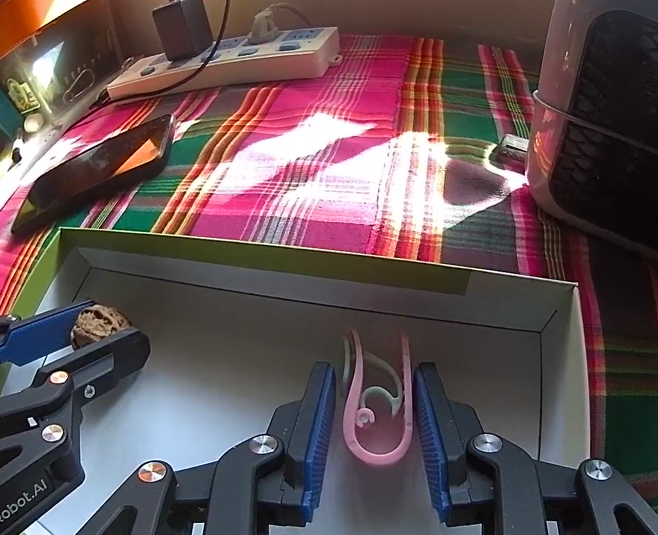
Prompt: How far away does the surface at (x=624, y=51) sit from the point where this was shot in millimetres?
Response: approximately 83mm

Prompt: Say which is nearer to the lens: the surface at (x=300, y=358) or the surface at (x=348, y=41).
Response: the surface at (x=300, y=358)

Prompt: I need to know which of the surface at (x=287, y=118) and the surface at (x=610, y=371) is farther from the camera.
Response: the surface at (x=287, y=118)

Prompt: I want to know how far the surface at (x=178, y=283) is from the camera. (Unit: millimetres)
Response: approximately 168mm

Prompt: Please give distance of the surface at (x=300, y=358) from the surface at (x=624, y=318). (Unit: millimetres)
Response: approximately 144mm

Prompt: please estimate depth for the surface at (x=624, y=318)
(Unit: millimetres)
Response: approximately 126mm

Prompt: How much distance lies between the surface at (x=348, y=41) and the surface at (x=287, y=118), point to point in millimetres?
Response: approximately 170mm

